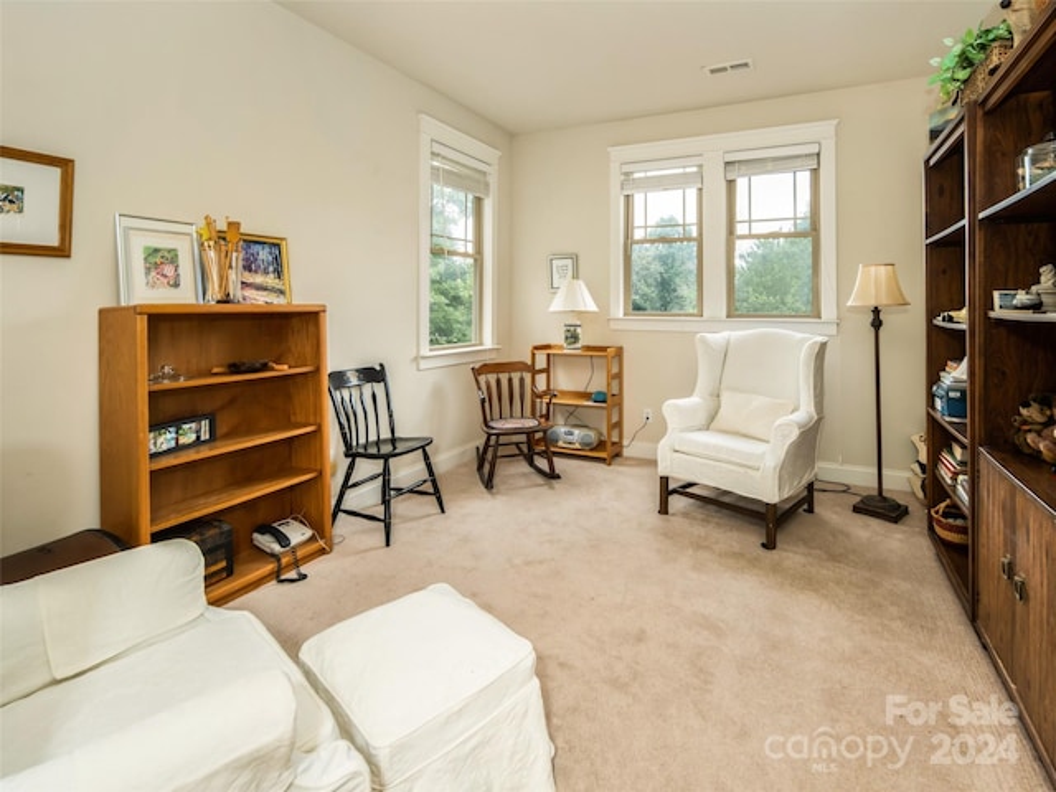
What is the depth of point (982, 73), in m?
2.016
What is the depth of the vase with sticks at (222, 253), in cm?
237.3
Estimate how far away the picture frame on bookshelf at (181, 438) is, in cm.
233.2
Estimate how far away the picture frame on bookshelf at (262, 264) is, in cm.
276.6
